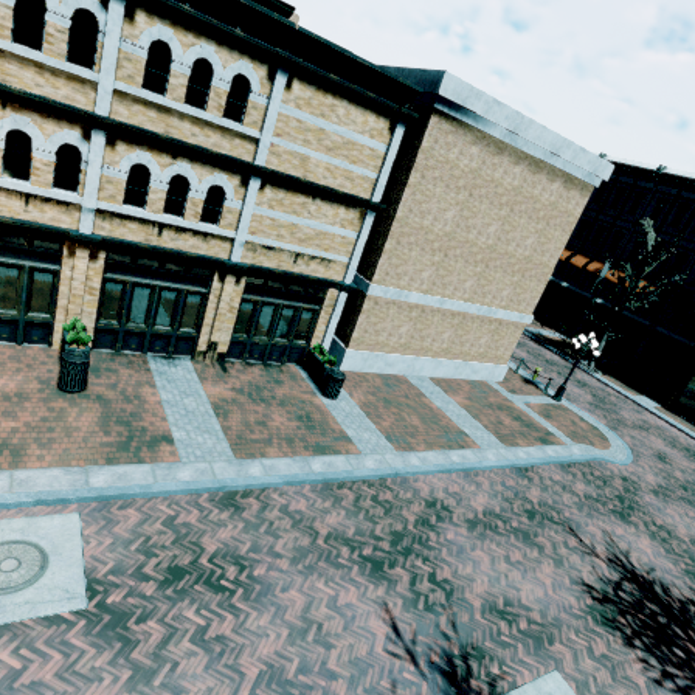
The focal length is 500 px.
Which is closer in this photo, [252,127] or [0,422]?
[0,422]

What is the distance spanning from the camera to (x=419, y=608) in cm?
974

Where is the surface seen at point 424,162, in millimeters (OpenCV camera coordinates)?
(2551, -6103, 16398)

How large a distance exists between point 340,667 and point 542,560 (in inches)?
261

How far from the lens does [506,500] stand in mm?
14467

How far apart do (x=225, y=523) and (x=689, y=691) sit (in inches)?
402

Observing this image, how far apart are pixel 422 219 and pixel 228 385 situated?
873 centimetres

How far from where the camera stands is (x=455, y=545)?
1186cm

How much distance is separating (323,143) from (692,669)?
15895mm

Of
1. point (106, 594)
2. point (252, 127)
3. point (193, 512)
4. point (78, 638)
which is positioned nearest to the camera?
point (78, 638)

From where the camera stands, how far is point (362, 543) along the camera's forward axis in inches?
429

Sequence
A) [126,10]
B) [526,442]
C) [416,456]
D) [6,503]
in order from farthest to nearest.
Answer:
[526,442] → [416,456] → [126,10] → [6,503]

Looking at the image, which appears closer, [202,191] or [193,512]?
[193,512]

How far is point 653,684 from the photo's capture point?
986cm

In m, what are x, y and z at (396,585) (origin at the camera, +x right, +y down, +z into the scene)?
(1.02, 4.90, 10.10)

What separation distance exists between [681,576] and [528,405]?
9.29 meters

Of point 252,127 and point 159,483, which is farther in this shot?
point 252,127

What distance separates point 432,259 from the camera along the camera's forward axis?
18493mm

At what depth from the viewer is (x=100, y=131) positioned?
11831 mm

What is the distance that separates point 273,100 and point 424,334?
10.4 metres

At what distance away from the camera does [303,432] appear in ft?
46.1

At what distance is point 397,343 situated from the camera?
19.7 m

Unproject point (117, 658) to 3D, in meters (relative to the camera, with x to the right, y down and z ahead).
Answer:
(-3.31, 4.49, 7.17)
